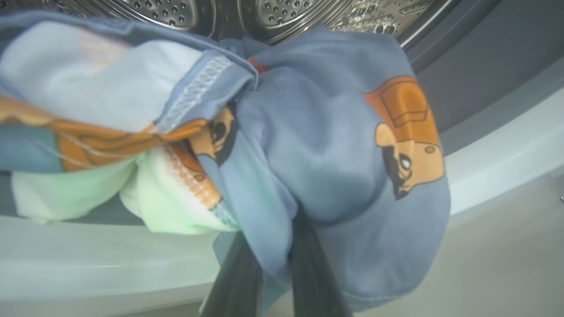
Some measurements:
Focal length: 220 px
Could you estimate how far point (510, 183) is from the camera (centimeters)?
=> Approximately 15.2 centimeters.
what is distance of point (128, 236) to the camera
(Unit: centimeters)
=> 13.9 centimeters.
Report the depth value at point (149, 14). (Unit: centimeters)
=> 17.4 centimeters or so.
